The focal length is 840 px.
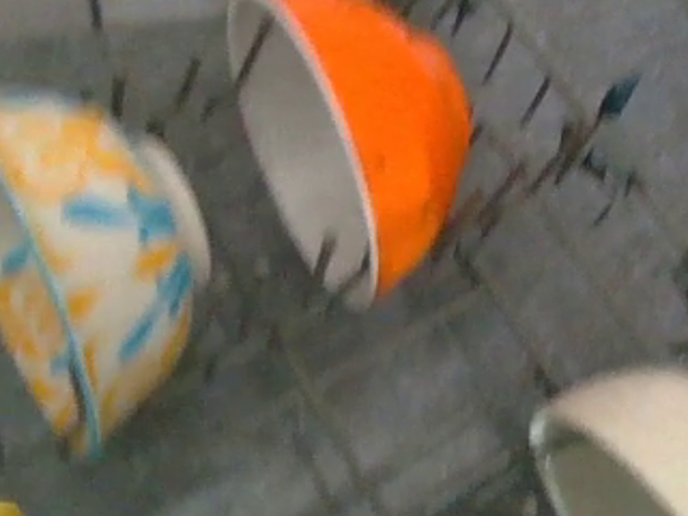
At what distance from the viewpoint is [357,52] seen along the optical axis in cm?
25.2

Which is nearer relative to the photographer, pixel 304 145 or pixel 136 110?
pixel 304 145

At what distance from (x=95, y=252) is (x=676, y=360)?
282 mm

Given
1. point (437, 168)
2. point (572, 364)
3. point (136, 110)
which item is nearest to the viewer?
point (437, 168)

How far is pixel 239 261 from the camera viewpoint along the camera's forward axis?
0.381 metres

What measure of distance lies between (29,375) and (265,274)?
107 millimetres

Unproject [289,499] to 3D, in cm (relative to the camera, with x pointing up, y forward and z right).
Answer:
(-9.5, 34.1, -2.1)

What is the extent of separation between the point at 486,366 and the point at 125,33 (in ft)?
0.784

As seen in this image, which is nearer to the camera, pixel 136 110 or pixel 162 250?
pixel 162 250

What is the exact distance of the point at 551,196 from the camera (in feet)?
1.377

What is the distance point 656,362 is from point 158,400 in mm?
226

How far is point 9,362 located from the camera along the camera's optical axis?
35.0 centimetres

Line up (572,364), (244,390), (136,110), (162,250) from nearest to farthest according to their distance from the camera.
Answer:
(162,250) → (244,390) → (572,364) → (136,110)

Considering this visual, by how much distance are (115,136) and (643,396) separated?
0.173 meters

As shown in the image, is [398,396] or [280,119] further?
[398,396]

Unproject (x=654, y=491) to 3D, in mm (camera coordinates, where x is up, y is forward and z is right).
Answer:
(-62, 216, 82)

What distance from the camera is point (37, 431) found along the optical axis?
0.341 meters

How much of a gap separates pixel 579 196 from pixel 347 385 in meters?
0.159

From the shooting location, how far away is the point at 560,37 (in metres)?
0.469

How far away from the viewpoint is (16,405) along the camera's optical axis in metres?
0.343

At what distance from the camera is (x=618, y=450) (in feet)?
0.739

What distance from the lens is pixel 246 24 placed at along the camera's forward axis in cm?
30.1

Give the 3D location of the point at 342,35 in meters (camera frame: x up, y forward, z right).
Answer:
(0.067, 0.254, 0.000)
